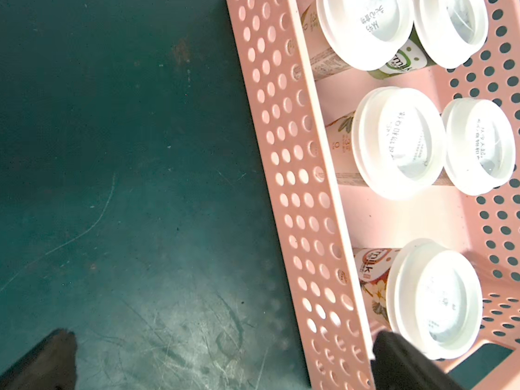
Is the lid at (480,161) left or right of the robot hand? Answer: Relative to the end effector, the lid at (480,161) falls on the right.
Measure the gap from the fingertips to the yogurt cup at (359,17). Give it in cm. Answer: From the end effector fingertips to the yogurt cup at (359,17) it is 20.0 cm.
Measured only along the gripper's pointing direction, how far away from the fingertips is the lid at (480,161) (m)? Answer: Depth-wise, along the approach, the lid at (480,161) lies in front of the fingers by 0.159 m.
